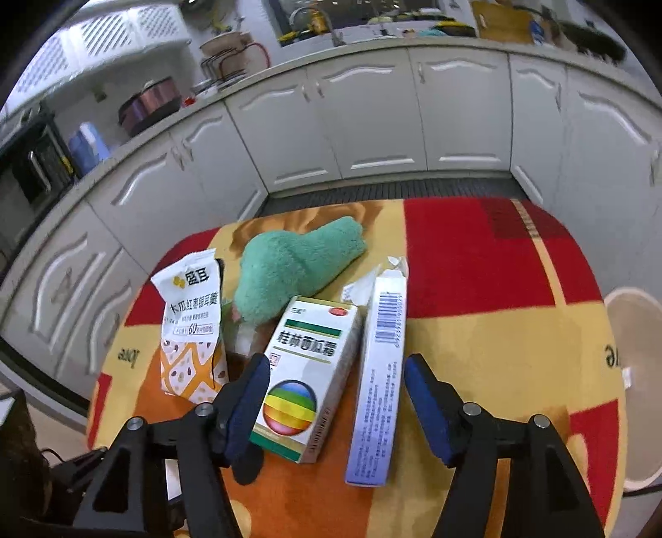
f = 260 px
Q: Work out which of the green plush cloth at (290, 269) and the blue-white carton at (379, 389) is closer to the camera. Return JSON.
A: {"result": "blue-white carton"}
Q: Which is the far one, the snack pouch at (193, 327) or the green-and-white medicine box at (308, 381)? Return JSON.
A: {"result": "snack pouch"}
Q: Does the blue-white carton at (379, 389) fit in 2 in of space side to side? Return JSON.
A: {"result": true}
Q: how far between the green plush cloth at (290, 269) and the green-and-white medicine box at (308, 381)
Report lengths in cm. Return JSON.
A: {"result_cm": 7.4}
